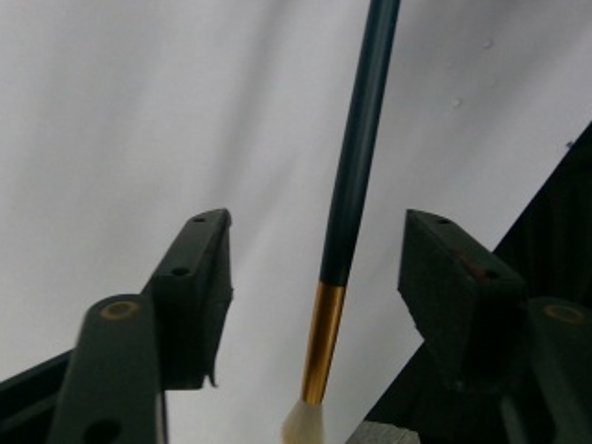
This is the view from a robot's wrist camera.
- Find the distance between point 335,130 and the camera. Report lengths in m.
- That's 0.159 m.
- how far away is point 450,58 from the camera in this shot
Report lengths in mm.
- Estimated at 153 mm.
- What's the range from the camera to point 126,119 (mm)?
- I'd estimate 148 mm.
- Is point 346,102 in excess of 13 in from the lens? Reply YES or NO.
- NO.
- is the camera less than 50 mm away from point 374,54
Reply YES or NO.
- NO.
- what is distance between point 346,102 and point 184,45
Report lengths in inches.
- Around 2.5 in, point to point.
